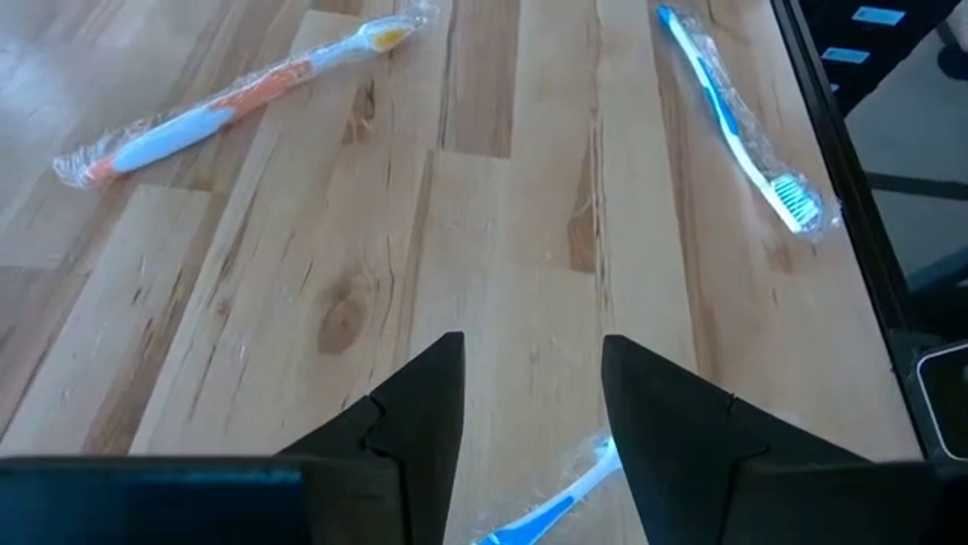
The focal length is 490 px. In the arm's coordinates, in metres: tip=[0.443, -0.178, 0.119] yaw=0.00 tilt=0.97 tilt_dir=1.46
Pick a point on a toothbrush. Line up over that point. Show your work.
Toothbrush: at (784, 191)
Where the gripper would land: (475, 469)
Error right in the picture ≈ 0.150 m
Error up in the picture ≈ 0.131 m
Picture right, in the arm's axes = (cos(yaw), sin(yaw)) = (cos(0.00), sin(0.00)) = (1.000, 0.000)
Picture up, in the arm's axes = (-sin(yaw), cos(yaw)) = (0.000, 1.000)
Move = error right × picture right + error up × picture up = 0.150 × (1.000, 0.000) + 0.131 × (0.000, 1.000) = (0.150, 0.131) m
Target = tip + move = (0.443, -0.178) + (0.150, 0.131) = (0.593, -0.047) m
Length of the move = √(0.150² + 0.131²) = 0.199 m
Lined up already (within 0.02 m)? 0.199 ≥ 0.02, so no
